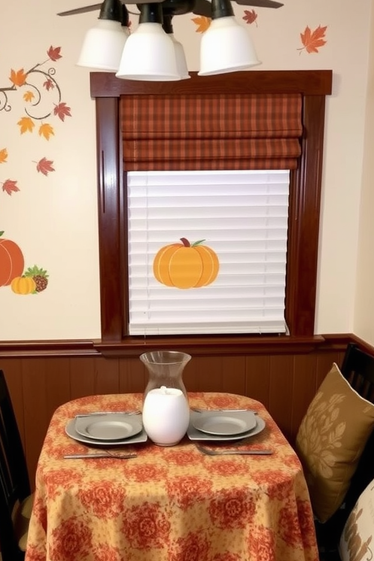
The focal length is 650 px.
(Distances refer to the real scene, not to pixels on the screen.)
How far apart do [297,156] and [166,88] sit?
596 millimetres

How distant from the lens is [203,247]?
9.13ft

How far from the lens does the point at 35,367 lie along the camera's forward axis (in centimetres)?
277

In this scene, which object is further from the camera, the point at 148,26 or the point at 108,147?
the point at 108,147

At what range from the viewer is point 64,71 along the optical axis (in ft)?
8.66

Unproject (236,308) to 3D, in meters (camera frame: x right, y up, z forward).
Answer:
(0.21, -0.12, 2.83)

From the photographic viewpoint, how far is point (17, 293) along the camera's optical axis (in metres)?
2.74

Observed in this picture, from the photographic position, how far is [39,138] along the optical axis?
8.75ft

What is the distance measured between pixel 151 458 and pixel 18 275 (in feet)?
3.85

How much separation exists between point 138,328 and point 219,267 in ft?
1.43

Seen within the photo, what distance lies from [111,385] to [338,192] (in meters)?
1.27

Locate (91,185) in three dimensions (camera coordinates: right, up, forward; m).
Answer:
(-0.39, 0.39, 2.71)

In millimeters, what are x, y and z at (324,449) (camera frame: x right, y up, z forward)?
(492, -605, 2304)

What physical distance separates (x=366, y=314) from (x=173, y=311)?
2.64 feet

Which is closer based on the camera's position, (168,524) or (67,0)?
(168,524)

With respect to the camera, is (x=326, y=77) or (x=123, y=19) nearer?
(x=123, y=19)

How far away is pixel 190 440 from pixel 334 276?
117 centimetres

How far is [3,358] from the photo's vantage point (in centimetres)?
275

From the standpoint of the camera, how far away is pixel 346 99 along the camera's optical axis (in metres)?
2.76

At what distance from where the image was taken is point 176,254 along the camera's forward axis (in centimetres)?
278

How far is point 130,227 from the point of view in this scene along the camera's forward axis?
9.01ft
